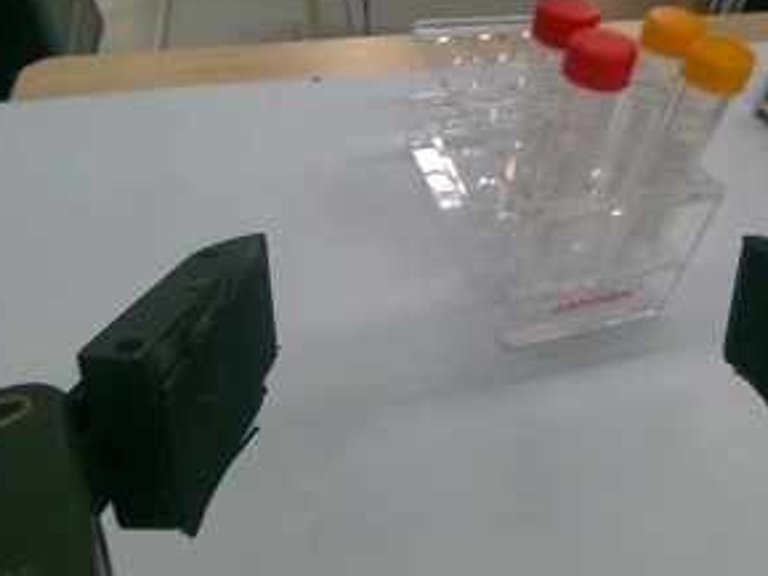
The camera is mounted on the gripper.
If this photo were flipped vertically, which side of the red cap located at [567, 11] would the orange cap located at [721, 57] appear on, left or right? Right.
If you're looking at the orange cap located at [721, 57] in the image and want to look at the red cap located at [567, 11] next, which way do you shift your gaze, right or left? Left.
